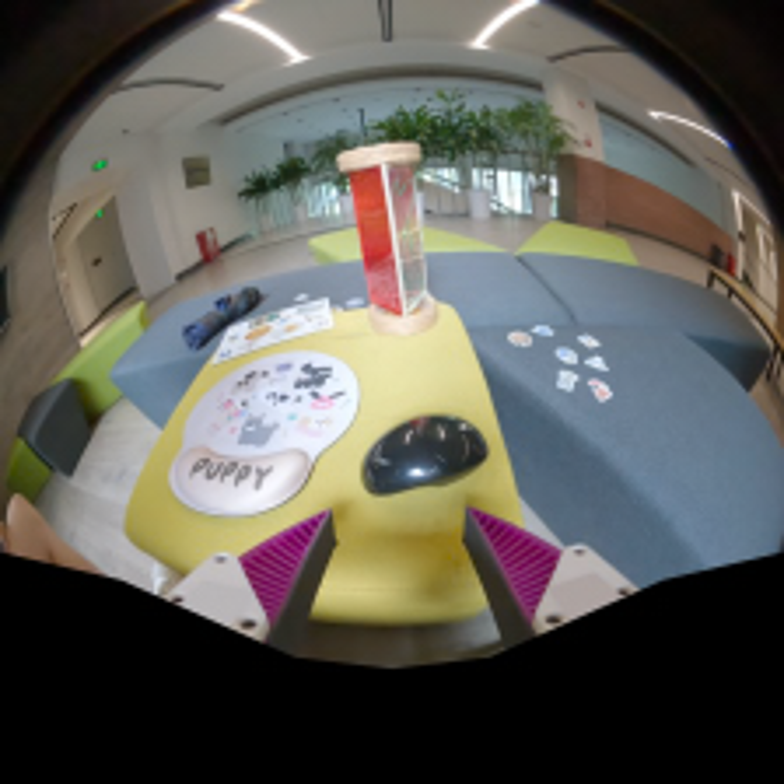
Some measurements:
- the black glossy mouse longest dimension: 95 mm
- depth to the black glossy mouse: 230 mm
